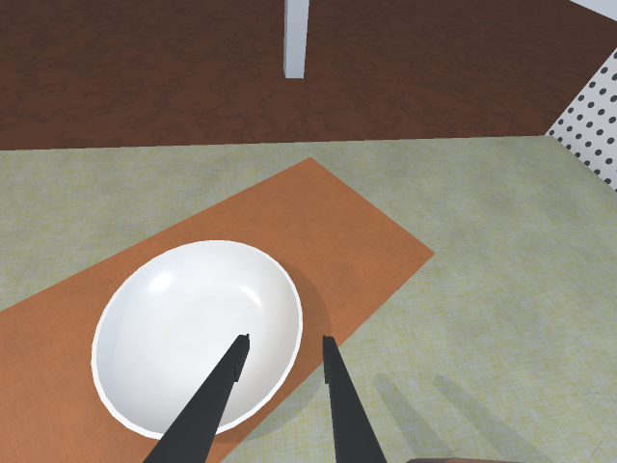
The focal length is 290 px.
How much farther forward along the tool axis is the point at 393,441 than the fingertips? Answer in a sentence.
The approach-axis offset between the TCP and the point at 393,441 is 52 mm.

Exercise: find the lateral displacement from the fingertips to the bowl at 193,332. Answer in a sentence.
Laterally, the bowl lies away from the gripper tips by 86 mm left.

gripper pushed 70 mm where it points... still short of the bowl? Write 1 for yes and 0 for no.
1

